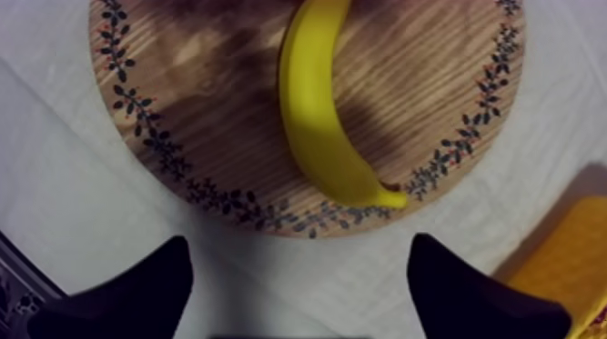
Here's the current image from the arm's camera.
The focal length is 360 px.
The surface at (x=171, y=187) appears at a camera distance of 22 centimeters.
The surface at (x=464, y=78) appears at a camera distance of 22 centimeters.
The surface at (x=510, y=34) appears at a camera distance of 21 centimeters.
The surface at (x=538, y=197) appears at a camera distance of 26 centimeters.
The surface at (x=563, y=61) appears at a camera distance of 23 centimeters.
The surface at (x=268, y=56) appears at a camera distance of 21 centimeters.
